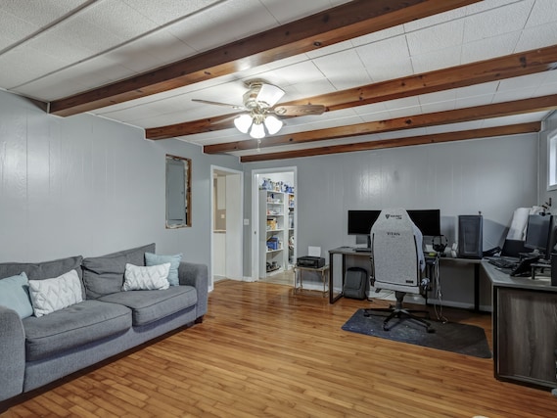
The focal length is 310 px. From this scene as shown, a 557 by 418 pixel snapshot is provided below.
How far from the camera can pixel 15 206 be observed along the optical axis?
287 centimetres

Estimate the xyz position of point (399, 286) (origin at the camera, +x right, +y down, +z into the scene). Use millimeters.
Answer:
(1307, 833, 3353)

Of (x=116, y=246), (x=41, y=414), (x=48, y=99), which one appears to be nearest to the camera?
(x=41, y=414)

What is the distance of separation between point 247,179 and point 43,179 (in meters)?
3.34

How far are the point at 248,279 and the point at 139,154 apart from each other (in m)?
2.98

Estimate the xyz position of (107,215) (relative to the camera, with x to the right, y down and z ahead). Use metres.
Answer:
(-1.99, 0.08, 3.64)

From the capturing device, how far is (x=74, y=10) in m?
1.69

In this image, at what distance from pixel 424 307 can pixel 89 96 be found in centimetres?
465

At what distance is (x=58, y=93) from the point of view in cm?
289

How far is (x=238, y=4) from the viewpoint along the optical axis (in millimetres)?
1621

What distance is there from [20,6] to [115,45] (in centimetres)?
48

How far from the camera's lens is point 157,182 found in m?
4.28

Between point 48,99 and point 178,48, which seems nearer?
point 178,48

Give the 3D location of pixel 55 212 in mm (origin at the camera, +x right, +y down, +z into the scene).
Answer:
(-2254, 40, 3176)

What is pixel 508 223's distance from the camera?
4000 millimetres

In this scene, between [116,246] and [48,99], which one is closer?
[48,99]

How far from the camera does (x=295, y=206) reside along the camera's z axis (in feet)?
17.9

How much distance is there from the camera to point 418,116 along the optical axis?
3478mm

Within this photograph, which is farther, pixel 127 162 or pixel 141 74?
pixel 127 162

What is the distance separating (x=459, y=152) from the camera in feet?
14.0

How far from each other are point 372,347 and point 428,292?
1.81 metres

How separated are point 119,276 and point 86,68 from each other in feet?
6.73

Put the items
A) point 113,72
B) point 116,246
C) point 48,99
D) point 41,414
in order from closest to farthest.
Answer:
1. point 41,414
2. point 113,72
3. point 48,99
4. point 116,246
